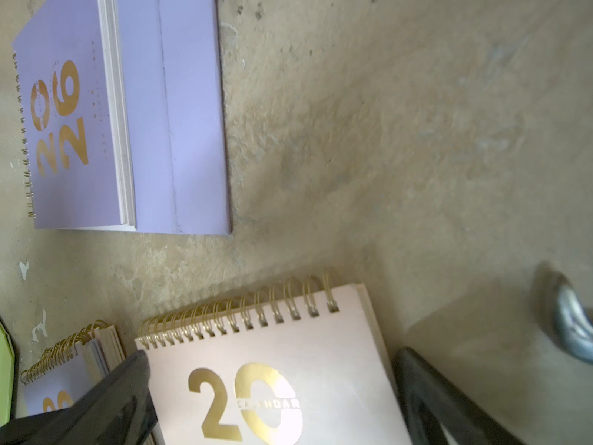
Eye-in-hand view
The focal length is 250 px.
Of the pale pink calendar at pixel (264, 384) and point (464, 217), which sits deeper in the scene?
a. the pale pink calendar at pixel (264, 384)
b. point (464, 217)
a
Of point (541, 324) and point (42, 376), which sits deeper in the scene?
a. point (42, 376)
b. point (541, 324)
a
Where along the depth axis is point (534, 388), counting from the camera?
a. 8.8 cm
b. 13.5 cm
a
Estimate how far the pale pink calendar at pixel (264, 384) lies from point (464, 217) in the physical scene.
a. 6.6 cm
b. 10.1 cm
c. 23.9 cm
d. 15.5 cm
b
From this vantage point, how far off is point (397, 229)?
a. 9.8 cm
b. 18.6 cm
c. 35.3 cm
a
Please tell me the depth of point (491, 62) as seen from the camera.
a. 31.6 cm
b. 20.1 cm
c. 12.8 cm
d. 8.2 cm
d
20 cm: is point (350, 37) farther than that from the camera?
a. No
b. Yes
a
